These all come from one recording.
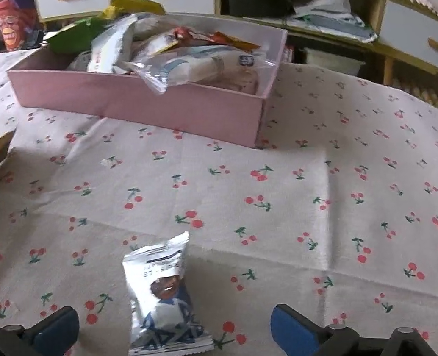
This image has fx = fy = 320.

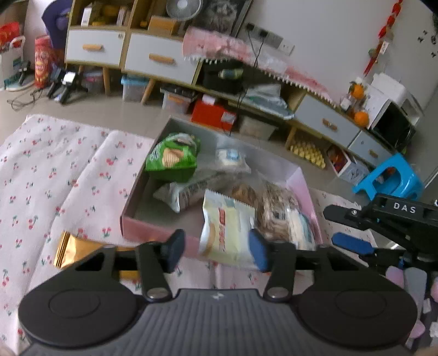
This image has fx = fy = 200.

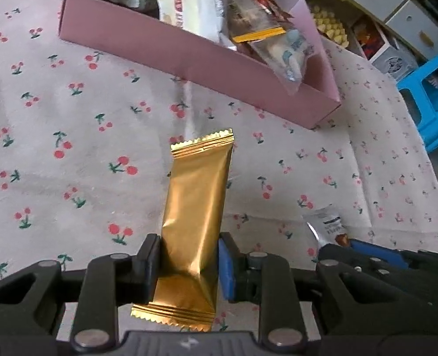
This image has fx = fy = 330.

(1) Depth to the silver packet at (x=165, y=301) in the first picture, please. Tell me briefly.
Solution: Roughly 0.135 meters from the viewpoint.
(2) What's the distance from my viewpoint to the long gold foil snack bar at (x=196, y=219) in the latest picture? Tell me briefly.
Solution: 0.150 meters or so.
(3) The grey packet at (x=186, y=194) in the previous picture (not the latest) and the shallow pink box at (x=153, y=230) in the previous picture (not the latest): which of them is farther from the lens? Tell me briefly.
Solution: My answer is the grey packet.
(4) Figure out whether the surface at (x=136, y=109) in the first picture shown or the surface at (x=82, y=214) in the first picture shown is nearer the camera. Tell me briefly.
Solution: The surface at (x=82, y=214) in the first picture shown is closer.
